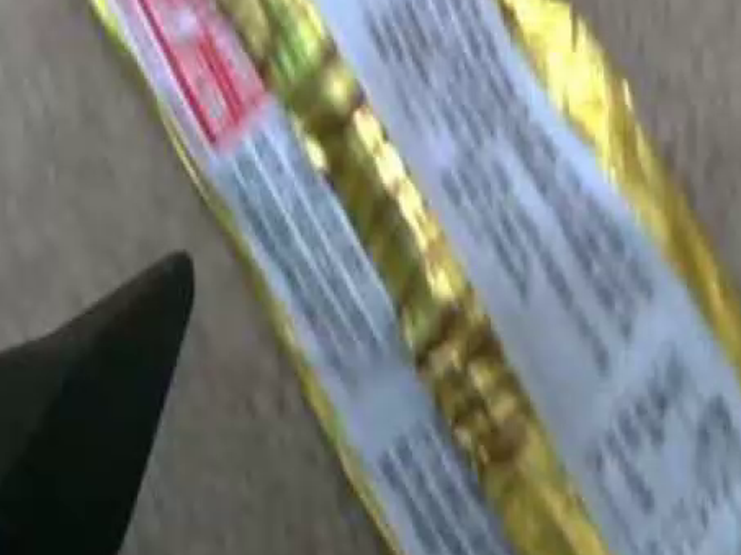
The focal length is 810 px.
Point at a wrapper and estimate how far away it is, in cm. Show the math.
Pixel: (470, 300)
Opposite edges: (303, 385), (673, 178)
Size in the image = √((673 - 303)² + (385 - 178)²) = 424 px
Physical size ≈ 7.5 cm
Depth = focal length × physical size / size in the image = 810 × 7.5 / 424 = 14.3 cm
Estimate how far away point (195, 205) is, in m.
0.14
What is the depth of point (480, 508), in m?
0.14
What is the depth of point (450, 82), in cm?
15.2
